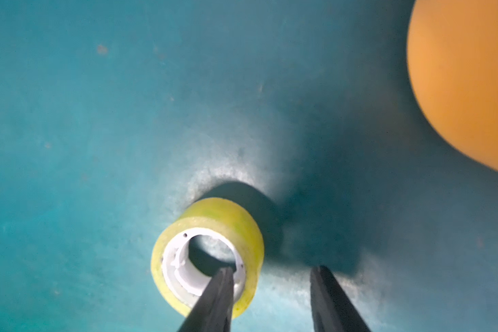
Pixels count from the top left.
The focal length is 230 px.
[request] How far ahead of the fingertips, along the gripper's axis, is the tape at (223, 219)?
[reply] Approx. 0.008 meters.
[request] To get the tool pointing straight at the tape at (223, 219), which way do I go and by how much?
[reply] Left by 0.017 meters, then up by 0.028 meters.
